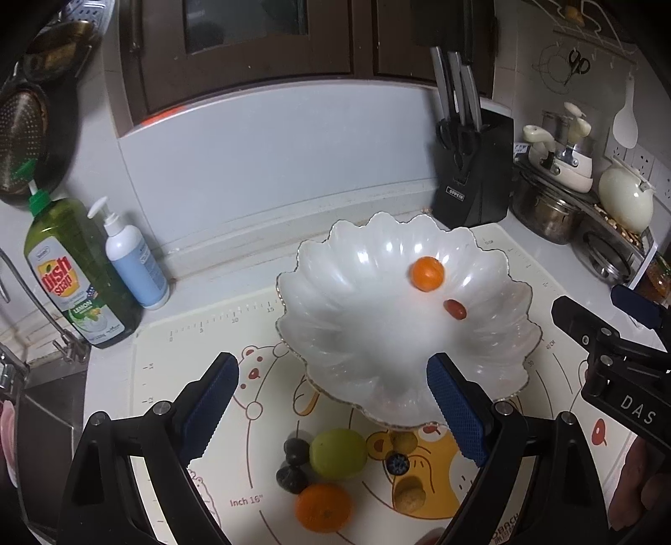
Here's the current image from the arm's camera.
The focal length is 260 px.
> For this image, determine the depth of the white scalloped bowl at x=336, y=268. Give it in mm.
Around 331 millimetres.
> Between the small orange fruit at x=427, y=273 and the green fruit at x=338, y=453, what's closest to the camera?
The green fruit.
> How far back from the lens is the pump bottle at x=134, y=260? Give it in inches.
Around 11 inches.
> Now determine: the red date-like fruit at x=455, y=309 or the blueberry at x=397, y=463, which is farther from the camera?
The red date-like fruit.
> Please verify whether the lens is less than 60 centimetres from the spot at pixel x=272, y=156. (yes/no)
Yes.
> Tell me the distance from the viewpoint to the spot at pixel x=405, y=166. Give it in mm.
Around 430 millimetres.
